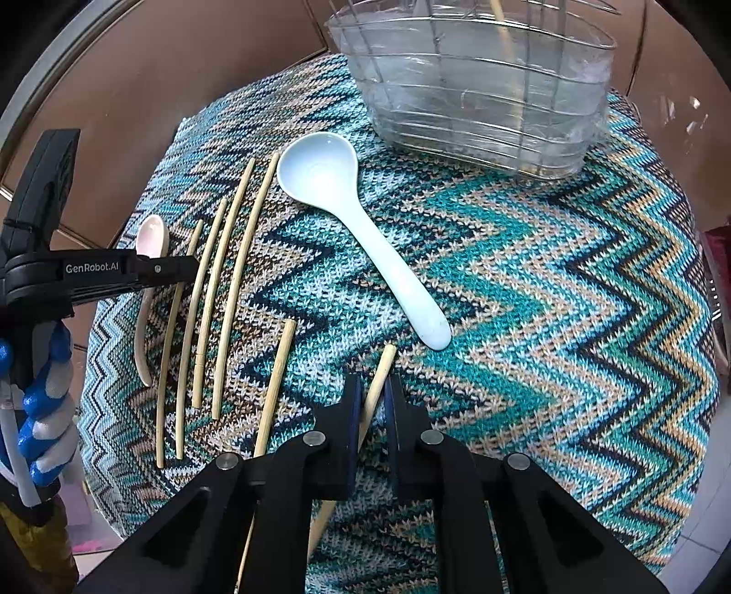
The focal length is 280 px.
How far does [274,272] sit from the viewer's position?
155 millimetres

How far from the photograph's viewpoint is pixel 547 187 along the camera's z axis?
12.8cm

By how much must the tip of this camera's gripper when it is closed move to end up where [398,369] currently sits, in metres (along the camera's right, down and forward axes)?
(0.010, -0.011, -0.007)

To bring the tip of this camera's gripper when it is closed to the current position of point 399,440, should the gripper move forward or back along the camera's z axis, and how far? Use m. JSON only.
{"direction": "back", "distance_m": 0.054}

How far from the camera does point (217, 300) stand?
0.162m

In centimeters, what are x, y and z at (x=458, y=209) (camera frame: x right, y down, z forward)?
(4.5, -5.4, 13.6)

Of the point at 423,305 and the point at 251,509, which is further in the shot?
the point at 423,305

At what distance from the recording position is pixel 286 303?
147mm

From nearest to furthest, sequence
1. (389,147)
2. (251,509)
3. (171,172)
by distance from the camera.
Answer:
(251,509), (389,147), (171,172)

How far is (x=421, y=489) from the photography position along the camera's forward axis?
0.061 m

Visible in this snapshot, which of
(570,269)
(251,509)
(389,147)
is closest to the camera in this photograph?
(251,509)

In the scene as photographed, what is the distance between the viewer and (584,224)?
116 millimetres

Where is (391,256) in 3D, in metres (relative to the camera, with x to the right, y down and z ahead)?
(0.009, -0.025, 0.125)

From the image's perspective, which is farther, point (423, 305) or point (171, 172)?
point (171, 172)

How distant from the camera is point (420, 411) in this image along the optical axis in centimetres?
9.0

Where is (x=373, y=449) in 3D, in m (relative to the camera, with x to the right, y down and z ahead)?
(0.000, 0.061, 0.113)

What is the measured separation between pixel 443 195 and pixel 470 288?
0.183 feet

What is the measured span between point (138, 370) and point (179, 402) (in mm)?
63

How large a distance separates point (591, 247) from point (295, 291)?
16.2 centimetres

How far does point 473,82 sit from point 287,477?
15.7cm

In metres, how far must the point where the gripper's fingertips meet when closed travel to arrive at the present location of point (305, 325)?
0.047

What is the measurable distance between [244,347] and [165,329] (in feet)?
0.294

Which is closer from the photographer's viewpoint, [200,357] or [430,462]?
[430,462]

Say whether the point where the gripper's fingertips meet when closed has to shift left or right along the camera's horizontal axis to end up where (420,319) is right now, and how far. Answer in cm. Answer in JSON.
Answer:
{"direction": "right", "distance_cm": 1.9}

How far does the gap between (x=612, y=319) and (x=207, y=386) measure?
22.6 centimetres

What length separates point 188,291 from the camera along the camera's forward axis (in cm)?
17.3

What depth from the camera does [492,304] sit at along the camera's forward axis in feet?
0.392
